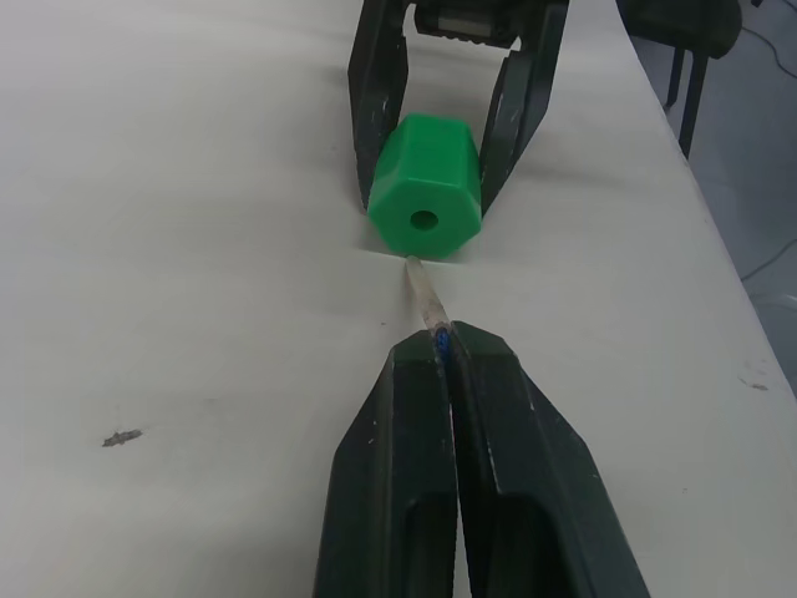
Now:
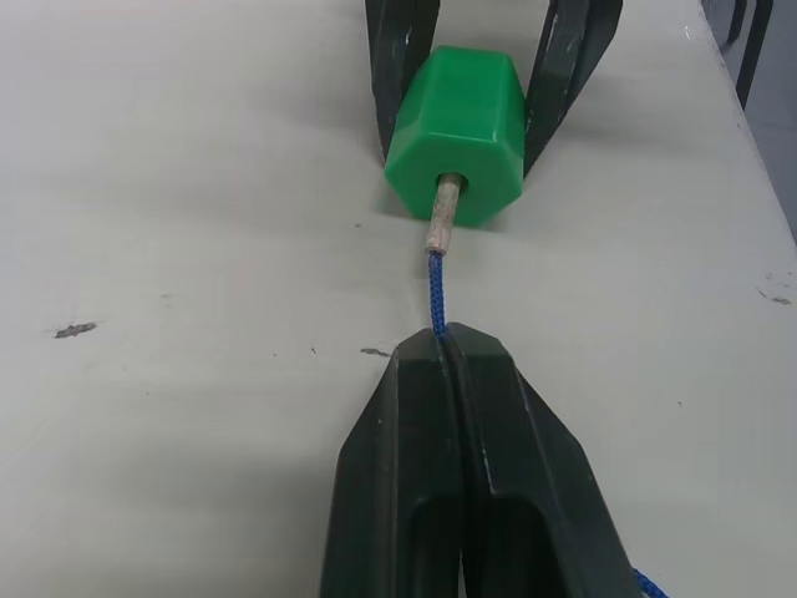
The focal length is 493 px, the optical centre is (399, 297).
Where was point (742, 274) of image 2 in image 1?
[728, 365]
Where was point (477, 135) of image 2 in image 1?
moved
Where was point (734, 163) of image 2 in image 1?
[710, 258]
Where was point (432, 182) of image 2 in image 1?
moved
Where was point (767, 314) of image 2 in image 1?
[753, 403]
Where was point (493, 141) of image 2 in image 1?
moved
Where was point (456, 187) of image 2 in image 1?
moved
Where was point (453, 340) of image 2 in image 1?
on the gripper
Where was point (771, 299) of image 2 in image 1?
[755, 389]
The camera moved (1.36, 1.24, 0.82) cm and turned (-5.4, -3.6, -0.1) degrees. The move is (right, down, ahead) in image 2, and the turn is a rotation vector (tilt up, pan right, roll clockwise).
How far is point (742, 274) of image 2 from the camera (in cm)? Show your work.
Same point in image 1: (728, 365)
Lens distortion: small
Without the rotation = (728, 365) rotated by (5.4, 3.6, 0.1) degrees = (772, 321)
Disparity in y = 321 - 274 = 47 px
Pixels from centre = 321 - 297 = 24 px
Depth = (focal length * move down - pixels from centre * move ahead) / disparity = (493 * 1.24 - 24 * 0.82) / 47 = (611.32 - 19.68) / 47 = 591.64 / 47 = 12.6 cm
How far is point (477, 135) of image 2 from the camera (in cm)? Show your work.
Same point in image 1: it moved, so can't triangulate
Estimated depth ~ 9.9 cm
